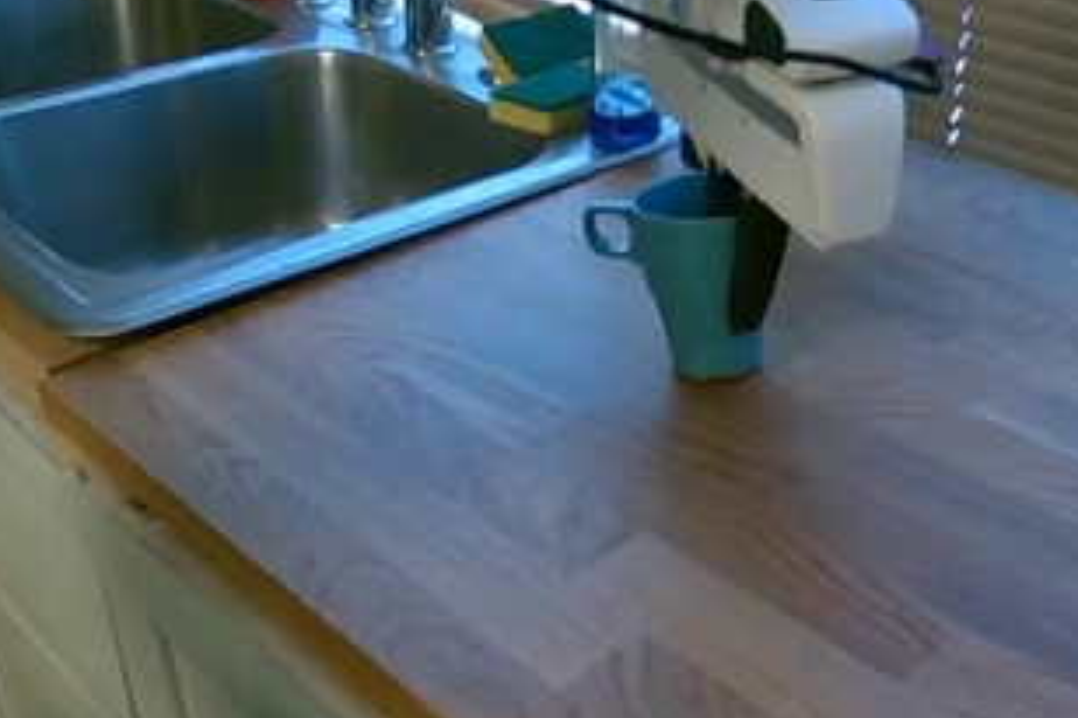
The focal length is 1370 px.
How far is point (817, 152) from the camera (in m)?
0.58
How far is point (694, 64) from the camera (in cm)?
68.4
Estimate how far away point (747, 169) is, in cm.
65.8
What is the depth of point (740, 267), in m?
0.71
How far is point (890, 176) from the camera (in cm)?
59.9
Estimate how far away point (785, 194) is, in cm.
62.9
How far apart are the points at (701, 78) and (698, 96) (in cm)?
1.1
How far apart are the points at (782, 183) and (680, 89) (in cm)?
10.6
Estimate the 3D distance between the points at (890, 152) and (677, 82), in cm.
15.5
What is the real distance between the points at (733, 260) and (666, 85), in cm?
9.9
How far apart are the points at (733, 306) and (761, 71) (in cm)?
15.8
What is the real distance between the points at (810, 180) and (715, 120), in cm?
9.1
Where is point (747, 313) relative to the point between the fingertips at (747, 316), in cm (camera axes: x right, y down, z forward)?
-0.1, -0.1, -1.5
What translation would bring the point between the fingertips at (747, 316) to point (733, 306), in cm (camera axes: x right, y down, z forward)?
-0.8, -0.5, -1.5
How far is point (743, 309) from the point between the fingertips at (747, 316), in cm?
1.8
